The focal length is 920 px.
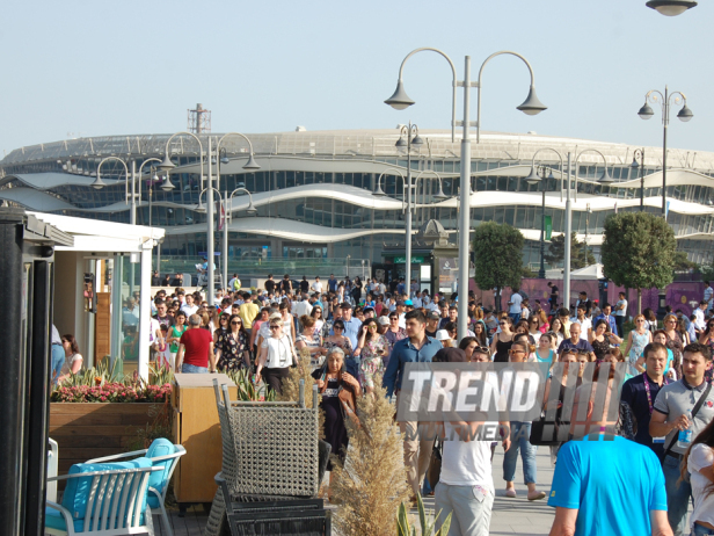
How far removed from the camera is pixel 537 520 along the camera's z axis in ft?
25.4

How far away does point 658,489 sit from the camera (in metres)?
3.91

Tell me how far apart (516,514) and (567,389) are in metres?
1.83

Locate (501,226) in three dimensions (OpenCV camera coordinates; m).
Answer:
(7.69, -2.19, 49.05)

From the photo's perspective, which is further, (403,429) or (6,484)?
(403,429)

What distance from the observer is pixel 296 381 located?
721 cm

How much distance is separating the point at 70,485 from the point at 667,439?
4059 millimetres

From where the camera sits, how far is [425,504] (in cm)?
824

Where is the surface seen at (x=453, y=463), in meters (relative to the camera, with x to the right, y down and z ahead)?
(0.59, 1.19, 5.59)

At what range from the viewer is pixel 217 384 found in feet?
21.4

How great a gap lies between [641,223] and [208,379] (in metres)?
30.9

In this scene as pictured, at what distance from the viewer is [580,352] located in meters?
8.93

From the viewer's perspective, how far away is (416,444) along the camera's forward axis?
8111 millimetres

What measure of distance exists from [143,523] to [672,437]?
12.0ft

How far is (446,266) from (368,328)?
1480 cm

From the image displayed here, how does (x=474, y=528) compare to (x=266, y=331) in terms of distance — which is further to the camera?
(x=266, y=331)

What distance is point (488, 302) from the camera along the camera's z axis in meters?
49.4

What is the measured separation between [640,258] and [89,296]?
26.4 meters

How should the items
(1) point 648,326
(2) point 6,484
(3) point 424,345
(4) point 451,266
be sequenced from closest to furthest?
(2) point 6,484, (3) point 424,345, (1) point 648,326, (4) point 451,266

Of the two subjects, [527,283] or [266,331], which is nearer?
[266,331]

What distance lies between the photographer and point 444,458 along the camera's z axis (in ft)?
18.5

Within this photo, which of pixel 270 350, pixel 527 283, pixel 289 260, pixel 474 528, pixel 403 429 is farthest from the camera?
pixel 289 260

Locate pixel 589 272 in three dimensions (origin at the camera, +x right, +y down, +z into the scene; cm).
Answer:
(1184, 21, 4694)
